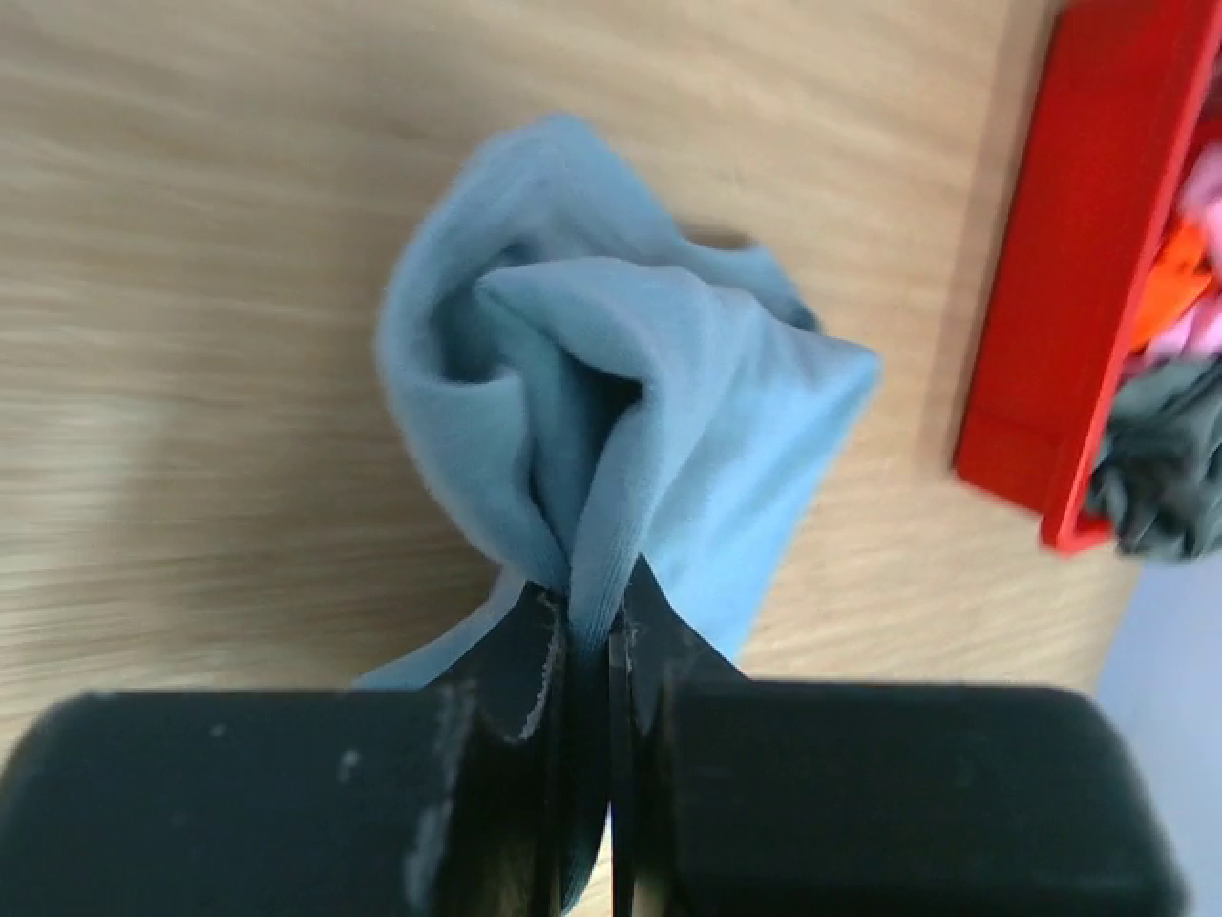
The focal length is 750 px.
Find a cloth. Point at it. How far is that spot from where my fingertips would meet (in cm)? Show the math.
Where the fingertips would meet: pixel (595, 554), depth: about 14.9 cm
Cloth: pixel (1156, 482), depth: about 41.6 cm
Ahead = object depth - fingertip depth = 41.6 - 14.9 = 26.7 cm
Right of the fingertips: about 30.8 cm
Down from the fingertips: about -0.7 cm
Total distance = sqrt(ahead^2 + right^2 + down^2) = sqrt(26.7^2 + 30.8^2 + (-0.7)^2) = 40.8 cm
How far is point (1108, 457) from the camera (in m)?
0.420
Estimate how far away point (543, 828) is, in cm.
5.7
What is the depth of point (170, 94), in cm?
19.0
